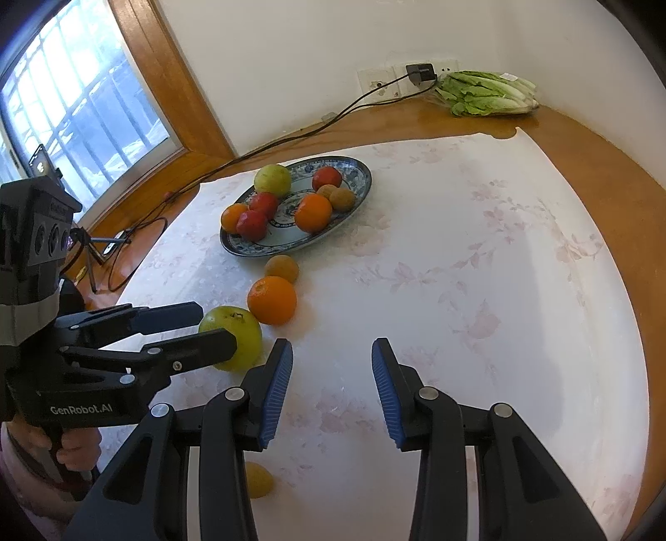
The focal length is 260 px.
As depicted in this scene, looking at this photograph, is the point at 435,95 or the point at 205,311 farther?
the point at 435,95

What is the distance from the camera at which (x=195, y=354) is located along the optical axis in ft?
0.376

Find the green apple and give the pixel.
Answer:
(234, 333)

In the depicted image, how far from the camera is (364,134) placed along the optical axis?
0.396m

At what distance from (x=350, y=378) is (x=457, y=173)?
23.0cm

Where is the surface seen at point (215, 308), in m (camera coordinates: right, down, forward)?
(-0.081, 0.020, 0.162)

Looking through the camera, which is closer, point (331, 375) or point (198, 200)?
point (331, 375)

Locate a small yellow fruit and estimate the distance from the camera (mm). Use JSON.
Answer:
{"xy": [258, 480], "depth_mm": 108}

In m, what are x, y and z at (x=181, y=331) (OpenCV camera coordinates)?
(-0.143, 0.048, 0.206)

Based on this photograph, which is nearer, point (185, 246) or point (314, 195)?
point (314, 195)

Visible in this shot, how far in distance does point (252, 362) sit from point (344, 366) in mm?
61

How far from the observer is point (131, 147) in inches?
23.45

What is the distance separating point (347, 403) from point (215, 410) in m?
0.090

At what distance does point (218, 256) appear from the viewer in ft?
0.893

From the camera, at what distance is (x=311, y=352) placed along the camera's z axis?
167mm

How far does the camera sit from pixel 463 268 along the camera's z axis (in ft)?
0.552

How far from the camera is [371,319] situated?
0.170 m

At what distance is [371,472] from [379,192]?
24.7 centimetres

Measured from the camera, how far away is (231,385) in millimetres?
166
